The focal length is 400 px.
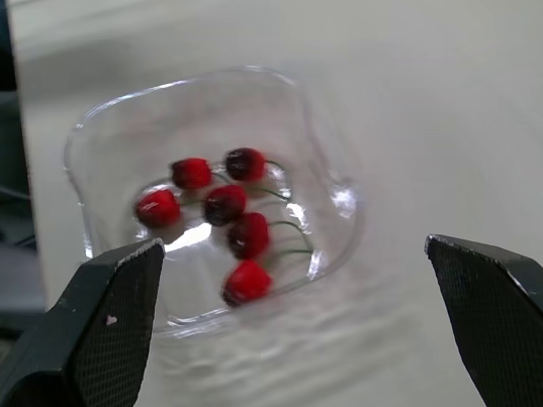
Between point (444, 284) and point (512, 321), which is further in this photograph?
point (444, 284)

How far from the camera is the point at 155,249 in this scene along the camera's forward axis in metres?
0.096

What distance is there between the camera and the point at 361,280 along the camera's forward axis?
0.268 m

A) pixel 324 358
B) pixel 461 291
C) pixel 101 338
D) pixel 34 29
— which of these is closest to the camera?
pixel 101 338

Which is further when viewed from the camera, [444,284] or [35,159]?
[35,159]

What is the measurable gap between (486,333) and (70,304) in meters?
0.077

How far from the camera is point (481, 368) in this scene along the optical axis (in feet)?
0.259

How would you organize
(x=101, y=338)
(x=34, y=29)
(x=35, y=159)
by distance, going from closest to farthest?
(x=101, y=338), (x=35, y=159), (x=34, y=29)

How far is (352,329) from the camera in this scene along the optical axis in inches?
9.97

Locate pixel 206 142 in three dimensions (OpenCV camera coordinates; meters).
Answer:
(-0.053, -0.049, 0.325)

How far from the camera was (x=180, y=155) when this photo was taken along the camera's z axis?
32.1cm

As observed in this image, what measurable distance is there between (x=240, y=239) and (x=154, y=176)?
0.100 meters

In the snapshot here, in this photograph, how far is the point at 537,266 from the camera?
0.244 feet

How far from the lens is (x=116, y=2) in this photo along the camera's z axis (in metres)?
0.429

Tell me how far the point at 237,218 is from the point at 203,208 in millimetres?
25

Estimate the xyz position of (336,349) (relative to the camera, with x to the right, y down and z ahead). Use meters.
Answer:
(0.040, 0.092, 0.248)

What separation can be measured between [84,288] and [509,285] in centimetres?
7.5

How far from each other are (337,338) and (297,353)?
27 mm

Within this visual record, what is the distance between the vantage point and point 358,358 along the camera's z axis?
244mm

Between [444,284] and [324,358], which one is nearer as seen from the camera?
[444,284]

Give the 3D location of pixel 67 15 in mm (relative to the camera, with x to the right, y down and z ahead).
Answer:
(-218, -201, 422)

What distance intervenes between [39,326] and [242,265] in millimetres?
203

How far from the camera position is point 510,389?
70mm
